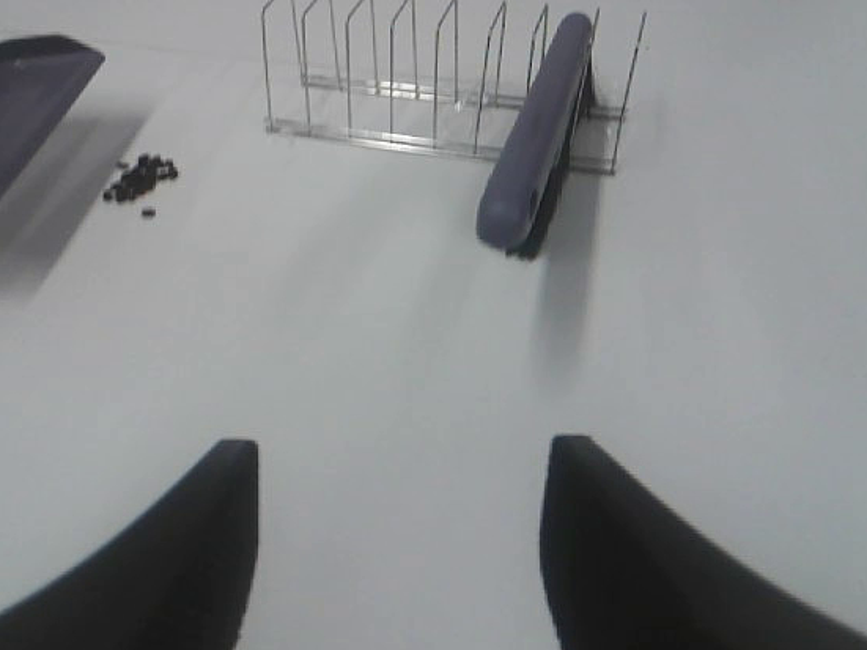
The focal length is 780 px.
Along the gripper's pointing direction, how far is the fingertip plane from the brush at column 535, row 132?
35.7 cm

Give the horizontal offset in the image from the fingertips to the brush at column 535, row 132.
8.6 cm to the right

